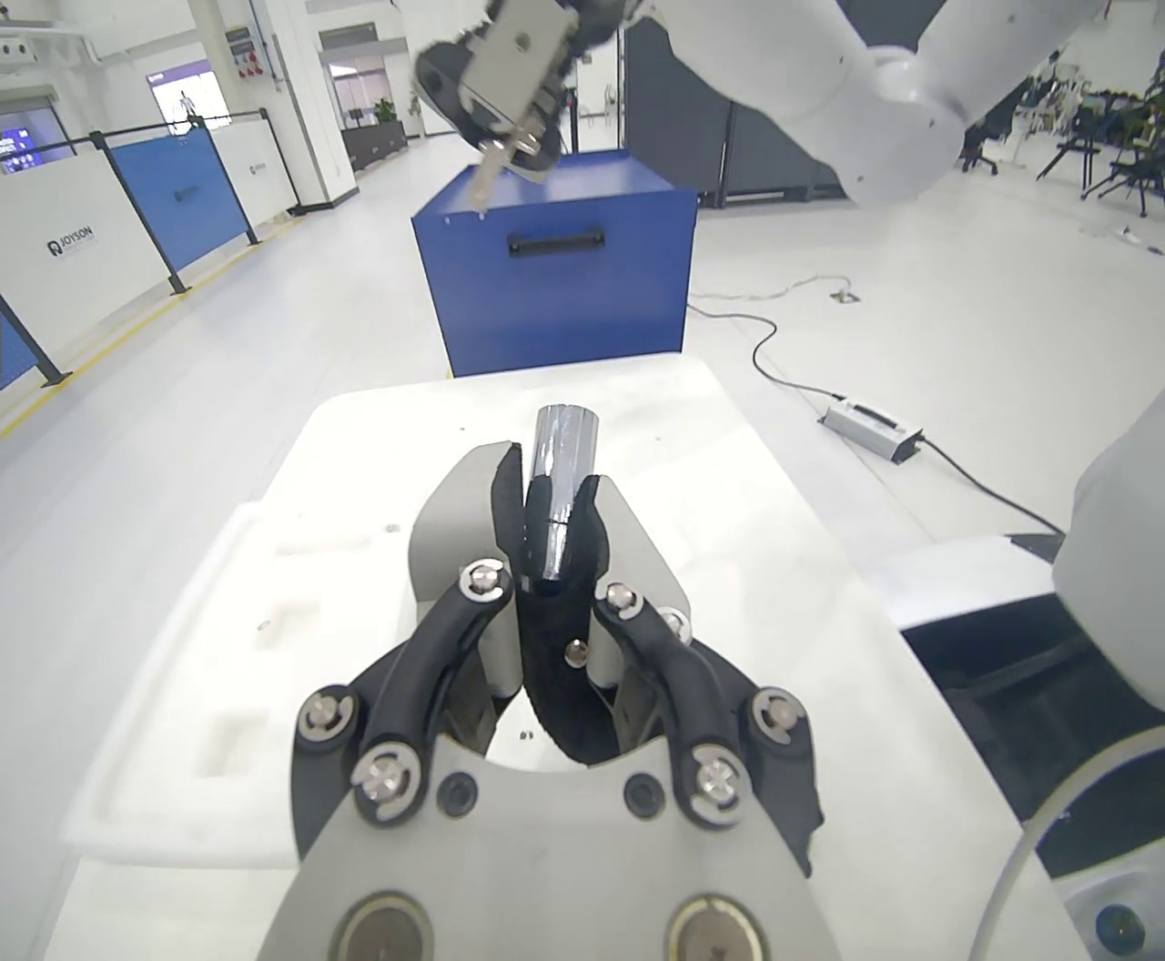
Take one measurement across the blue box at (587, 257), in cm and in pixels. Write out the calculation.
True size: about 40.3 cm
Opposite edges: (425, 276), (692, 245)
Size in the image = sqrt((692 - 425)^2 + (276 - 245)^2) = 269 px
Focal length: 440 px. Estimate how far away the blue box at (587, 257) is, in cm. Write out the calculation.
Depth = focal length * true size / size in the image = 440 * 40.3 / 269 = 65.9 cm
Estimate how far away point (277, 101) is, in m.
4.426
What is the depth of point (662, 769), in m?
0.063
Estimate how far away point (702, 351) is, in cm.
191.6
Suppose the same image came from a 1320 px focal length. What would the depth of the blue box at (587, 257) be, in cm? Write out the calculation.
Depth = focal length * true size / size in the image = 1320 * 40.3 / 269 = 197.8 cm
